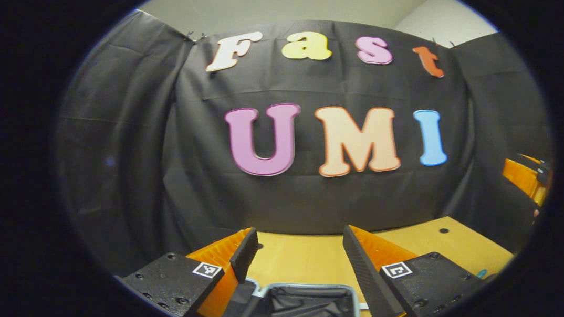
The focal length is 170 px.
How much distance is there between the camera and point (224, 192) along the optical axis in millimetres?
764

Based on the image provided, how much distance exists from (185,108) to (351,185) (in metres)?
0.906

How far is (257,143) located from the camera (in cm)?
68.8

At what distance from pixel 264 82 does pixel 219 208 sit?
0.708 meters

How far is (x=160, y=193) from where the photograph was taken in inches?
28.10

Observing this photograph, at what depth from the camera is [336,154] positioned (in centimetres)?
61.5

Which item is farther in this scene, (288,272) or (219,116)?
(219,116)

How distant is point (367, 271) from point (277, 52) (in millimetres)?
847

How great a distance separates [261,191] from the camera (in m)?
0.715

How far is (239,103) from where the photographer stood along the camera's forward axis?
0.687 m

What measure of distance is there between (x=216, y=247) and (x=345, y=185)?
607 mm

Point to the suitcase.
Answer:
[307, 306]

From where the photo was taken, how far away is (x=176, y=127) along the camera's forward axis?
794mm

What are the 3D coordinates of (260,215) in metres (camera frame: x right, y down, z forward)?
(-0.104, 0.299, 0.737)

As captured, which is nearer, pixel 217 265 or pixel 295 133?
pixel 217 265

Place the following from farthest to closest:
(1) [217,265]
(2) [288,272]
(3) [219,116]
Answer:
(3) [219,116] > (2) [288,272] > (1) [217,265]

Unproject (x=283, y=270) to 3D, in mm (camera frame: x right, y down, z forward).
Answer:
(-8, 417, 441)

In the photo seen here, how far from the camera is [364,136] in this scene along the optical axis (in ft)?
1.902
